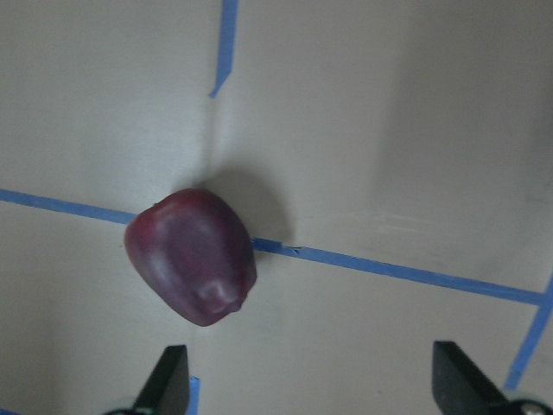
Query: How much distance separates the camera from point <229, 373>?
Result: 33.4 centimetres
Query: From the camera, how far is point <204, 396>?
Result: 34.5 centimetres
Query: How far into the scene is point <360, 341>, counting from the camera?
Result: 30.5 centimetres
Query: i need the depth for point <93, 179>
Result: 29.1 centimetres
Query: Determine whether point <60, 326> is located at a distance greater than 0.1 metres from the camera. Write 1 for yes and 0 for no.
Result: 1
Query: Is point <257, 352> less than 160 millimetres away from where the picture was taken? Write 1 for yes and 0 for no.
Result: 0
